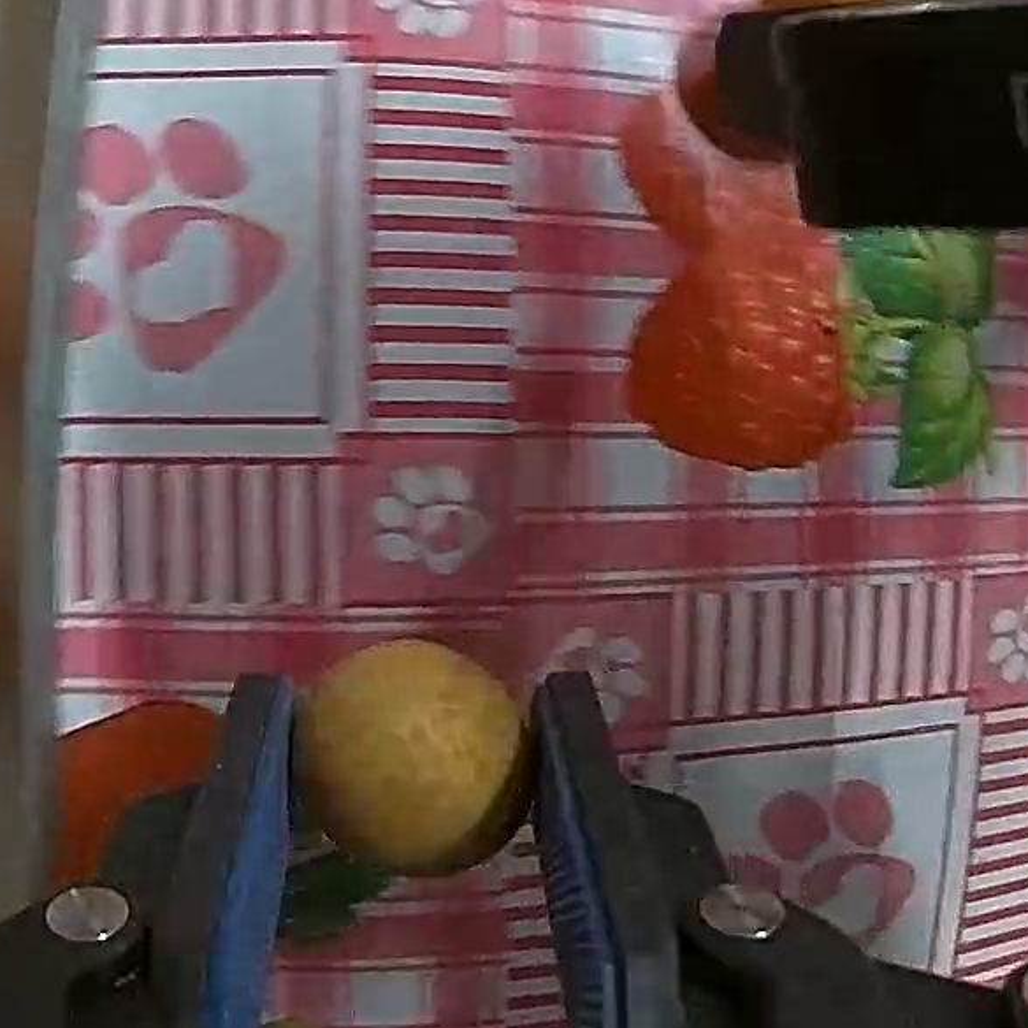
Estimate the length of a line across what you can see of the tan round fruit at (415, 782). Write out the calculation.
Actual size: about 2.5 cm
Endpoints: (395, 642), (429, 873)
Size in the image = sqrt((429 - 395)^2 + (873 - 642)^2) = 233 px
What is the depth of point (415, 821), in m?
0.103
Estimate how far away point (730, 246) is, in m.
0.190
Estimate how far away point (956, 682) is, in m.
0.194
